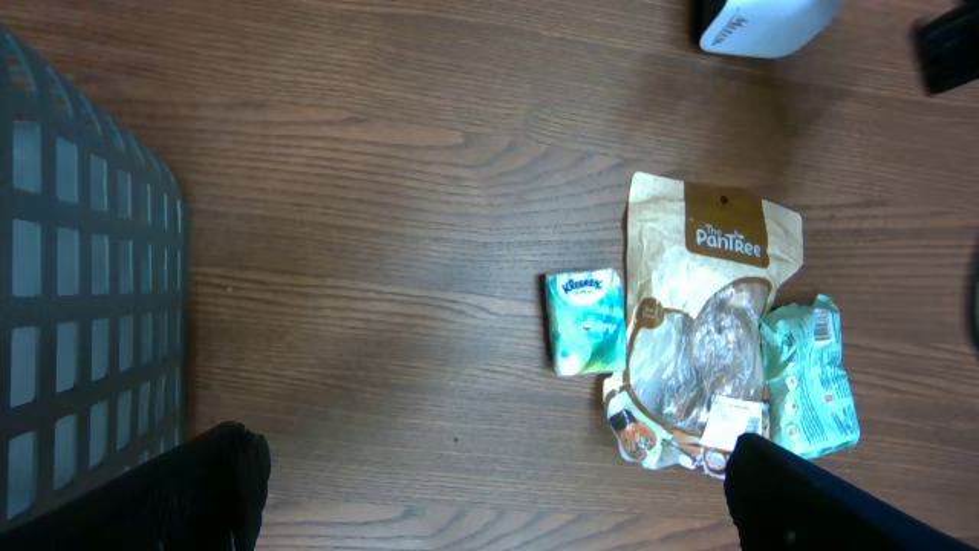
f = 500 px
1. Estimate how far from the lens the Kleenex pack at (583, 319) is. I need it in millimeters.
around 360 mm
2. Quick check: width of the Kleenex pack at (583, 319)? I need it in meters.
around 0.056 m
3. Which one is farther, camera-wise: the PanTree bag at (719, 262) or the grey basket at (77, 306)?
the PanTree bag
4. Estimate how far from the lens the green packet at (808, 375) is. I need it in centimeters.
around 39.3 cm
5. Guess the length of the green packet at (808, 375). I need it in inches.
around 4.7 in
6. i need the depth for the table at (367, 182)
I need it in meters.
around 0.370 m
